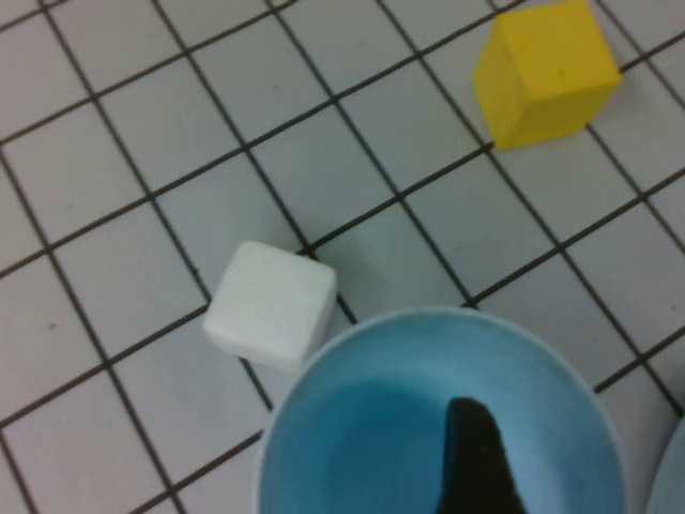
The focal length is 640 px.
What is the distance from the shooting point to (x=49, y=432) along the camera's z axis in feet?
0.682

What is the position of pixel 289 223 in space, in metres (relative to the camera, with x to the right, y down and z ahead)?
(-0.016, -0.015, 0.231)

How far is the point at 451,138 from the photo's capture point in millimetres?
245

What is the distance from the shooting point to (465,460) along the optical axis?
8.9 cm

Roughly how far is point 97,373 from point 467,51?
180 millimetres

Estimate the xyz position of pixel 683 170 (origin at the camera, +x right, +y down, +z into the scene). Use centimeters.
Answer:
(13.1, -3.5, 24.4)

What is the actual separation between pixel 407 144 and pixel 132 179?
10.1 centimetres

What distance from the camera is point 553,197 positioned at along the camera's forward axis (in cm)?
24.0

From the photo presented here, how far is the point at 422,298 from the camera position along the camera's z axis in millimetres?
225

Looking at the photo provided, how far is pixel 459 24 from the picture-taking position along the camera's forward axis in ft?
0.853

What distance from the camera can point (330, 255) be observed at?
22.8cm

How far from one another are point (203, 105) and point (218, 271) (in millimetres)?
65

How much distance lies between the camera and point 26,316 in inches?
8.49

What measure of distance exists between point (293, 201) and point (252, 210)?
15mm
